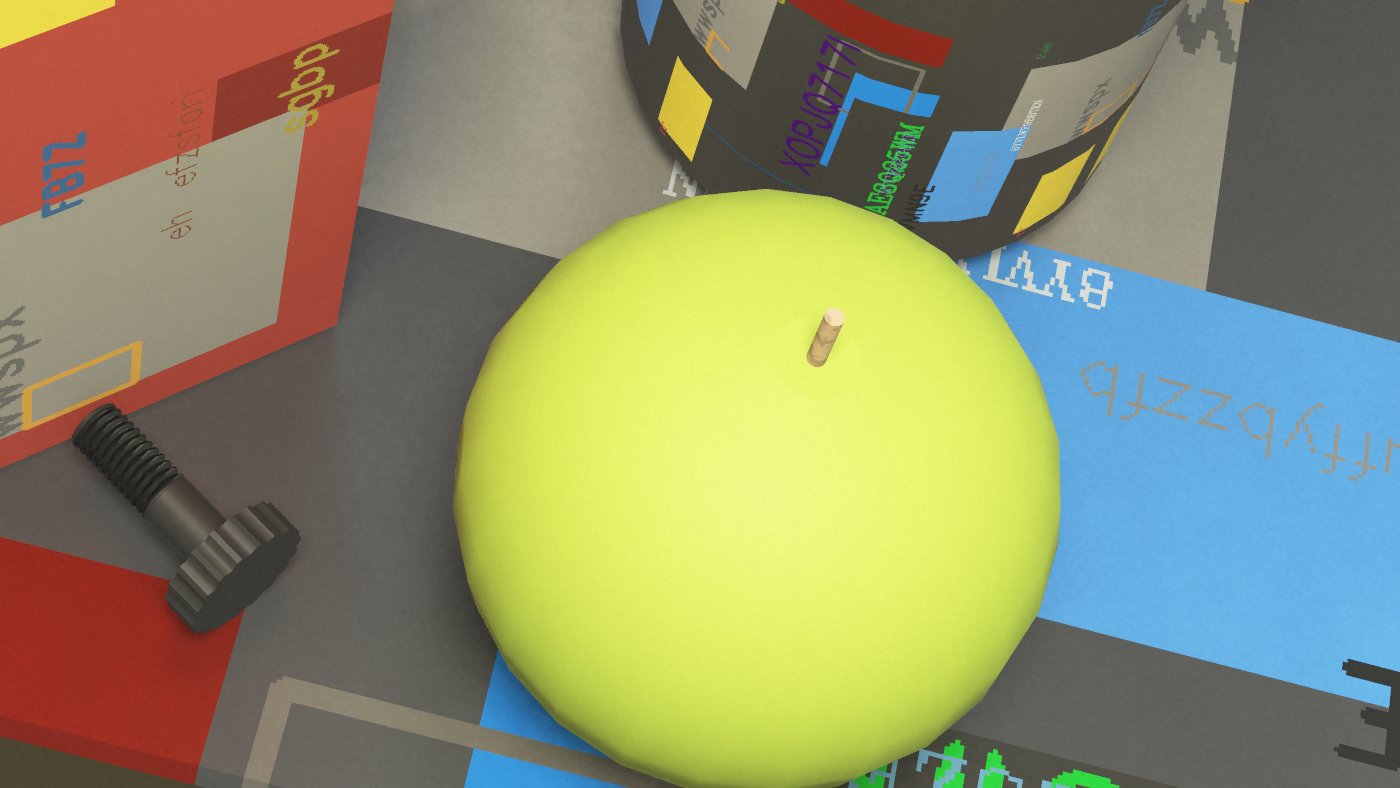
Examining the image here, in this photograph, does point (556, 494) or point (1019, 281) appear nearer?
point (556, 494)

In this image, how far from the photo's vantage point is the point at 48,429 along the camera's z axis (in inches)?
17.76

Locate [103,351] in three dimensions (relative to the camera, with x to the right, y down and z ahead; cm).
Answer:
(-7.9, -0.6, 44.0)

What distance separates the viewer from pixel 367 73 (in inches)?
16.34

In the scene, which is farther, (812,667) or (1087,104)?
(1087,104)

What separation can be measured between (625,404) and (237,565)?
0.065 metres

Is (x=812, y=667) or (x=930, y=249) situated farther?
(x=930, y=249)

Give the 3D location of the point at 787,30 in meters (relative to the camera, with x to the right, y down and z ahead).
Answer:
(0.012, -0.049, 0.449)

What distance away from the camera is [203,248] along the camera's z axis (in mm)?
431

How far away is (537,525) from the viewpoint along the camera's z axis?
0.405 meters

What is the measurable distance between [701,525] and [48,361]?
0.315ft

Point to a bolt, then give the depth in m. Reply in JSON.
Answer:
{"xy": [190, 524], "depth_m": 0.441}

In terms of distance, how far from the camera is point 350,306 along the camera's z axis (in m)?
0.476

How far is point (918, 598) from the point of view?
0.401 meters

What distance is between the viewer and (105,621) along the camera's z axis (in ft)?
1.464

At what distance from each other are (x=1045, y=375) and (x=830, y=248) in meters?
0.088

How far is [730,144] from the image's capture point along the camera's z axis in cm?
47.7
